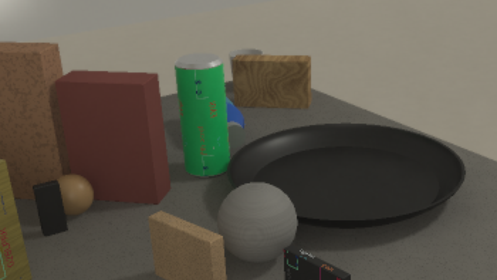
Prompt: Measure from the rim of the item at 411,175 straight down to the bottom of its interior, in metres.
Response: 0.021

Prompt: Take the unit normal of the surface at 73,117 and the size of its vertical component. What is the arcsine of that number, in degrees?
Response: 0

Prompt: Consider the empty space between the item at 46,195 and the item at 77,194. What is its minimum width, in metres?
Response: 0.010

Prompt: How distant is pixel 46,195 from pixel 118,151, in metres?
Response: 0.090

